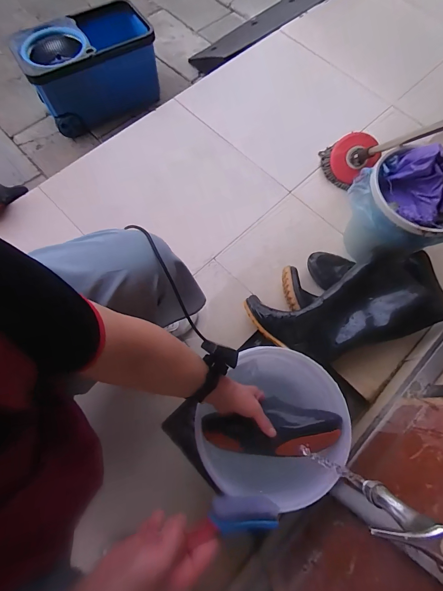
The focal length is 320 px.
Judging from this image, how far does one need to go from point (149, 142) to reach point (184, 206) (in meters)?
0.260

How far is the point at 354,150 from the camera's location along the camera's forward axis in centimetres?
105.4

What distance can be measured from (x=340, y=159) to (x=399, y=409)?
2.692 feet

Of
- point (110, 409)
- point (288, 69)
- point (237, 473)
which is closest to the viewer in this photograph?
point (237, 473)

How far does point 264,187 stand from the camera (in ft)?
3.532

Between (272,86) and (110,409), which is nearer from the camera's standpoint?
(110,409)

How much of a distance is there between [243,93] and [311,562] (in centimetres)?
160.3

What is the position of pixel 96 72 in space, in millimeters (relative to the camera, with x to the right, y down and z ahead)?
(-415, -740, 1045)

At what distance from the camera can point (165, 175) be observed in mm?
1071

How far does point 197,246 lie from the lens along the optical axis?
1.011 metres

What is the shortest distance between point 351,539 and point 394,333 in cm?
48.9

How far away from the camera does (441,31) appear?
1482 mm

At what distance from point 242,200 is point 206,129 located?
11.42 inches

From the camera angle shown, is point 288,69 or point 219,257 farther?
point 288,69

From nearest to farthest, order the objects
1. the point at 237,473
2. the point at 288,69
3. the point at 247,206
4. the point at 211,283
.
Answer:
the point at 237,473 → the point at 211,283 → the point at 247,206 → the point at 288,69

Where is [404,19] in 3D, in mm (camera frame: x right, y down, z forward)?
(856, -1287, 1473)

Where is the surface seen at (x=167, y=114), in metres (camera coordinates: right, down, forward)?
(-0.191, -0.638, 1.114)

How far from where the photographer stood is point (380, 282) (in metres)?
0.832

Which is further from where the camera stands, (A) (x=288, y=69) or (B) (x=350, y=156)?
(A) (x=288, y=69)

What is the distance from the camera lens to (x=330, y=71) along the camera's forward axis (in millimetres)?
1372

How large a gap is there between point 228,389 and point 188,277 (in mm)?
219

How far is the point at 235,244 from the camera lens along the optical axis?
1024 mm

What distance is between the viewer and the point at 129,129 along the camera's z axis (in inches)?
43.59
